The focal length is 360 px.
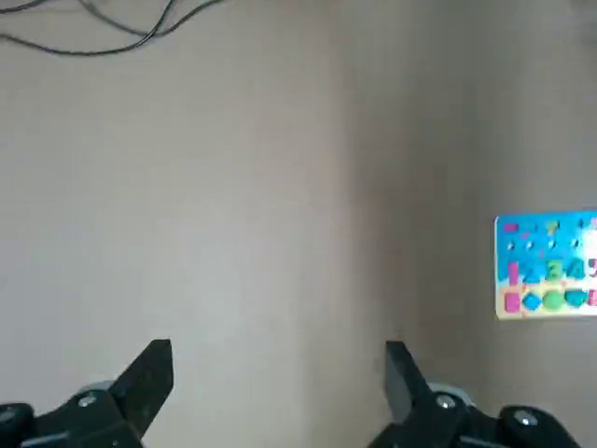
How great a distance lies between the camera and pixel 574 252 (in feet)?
1.981

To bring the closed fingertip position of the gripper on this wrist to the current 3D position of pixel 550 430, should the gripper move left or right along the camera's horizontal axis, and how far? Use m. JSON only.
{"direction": "right", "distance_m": 0.067}

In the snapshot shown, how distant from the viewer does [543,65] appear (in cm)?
58.2

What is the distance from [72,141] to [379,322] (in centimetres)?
60.3

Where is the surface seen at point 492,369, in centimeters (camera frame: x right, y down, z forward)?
(33.4, 24.4, 62.5)

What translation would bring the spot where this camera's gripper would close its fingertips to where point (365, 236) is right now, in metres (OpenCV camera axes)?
(0.118, -0.038, 0.454)

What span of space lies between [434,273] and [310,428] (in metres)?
0.351

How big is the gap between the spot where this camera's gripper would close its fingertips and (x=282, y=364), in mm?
509

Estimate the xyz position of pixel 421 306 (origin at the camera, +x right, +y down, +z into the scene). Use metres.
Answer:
(0.207, 0.132, 0.618)

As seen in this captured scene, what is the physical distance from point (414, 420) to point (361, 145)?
0.548 metres

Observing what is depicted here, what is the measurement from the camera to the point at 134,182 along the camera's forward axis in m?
0.608

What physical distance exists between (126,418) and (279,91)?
56.2cm

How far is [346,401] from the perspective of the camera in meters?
0.633

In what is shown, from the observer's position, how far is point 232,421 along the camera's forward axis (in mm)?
640

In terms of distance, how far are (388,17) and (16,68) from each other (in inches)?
24.23

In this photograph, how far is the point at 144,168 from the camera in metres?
0.606

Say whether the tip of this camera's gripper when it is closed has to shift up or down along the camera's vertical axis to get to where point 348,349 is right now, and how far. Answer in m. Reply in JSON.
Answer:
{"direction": "down", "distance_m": 0.158}

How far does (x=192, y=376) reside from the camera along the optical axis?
24.96 inches

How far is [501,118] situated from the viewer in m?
0.591

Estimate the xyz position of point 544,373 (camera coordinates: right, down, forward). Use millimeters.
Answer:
(426, 253, 626)

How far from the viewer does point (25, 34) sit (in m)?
0.588

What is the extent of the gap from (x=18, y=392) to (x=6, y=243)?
0.879 feet

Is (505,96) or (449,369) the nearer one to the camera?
(505,96)
